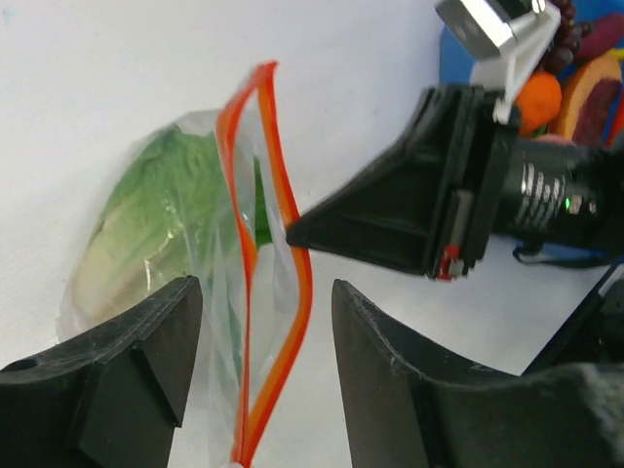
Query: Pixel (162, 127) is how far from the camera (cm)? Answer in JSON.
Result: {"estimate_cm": 42.9}
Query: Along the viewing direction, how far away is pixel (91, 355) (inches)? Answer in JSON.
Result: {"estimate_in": 3.0}
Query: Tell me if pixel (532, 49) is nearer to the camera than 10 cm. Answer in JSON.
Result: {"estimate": false}
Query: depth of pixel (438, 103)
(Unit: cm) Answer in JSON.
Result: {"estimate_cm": 22.4}
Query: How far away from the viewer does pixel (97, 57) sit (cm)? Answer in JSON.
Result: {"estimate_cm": 42.7}
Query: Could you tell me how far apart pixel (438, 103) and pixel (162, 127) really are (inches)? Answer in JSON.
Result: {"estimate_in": 12.0}
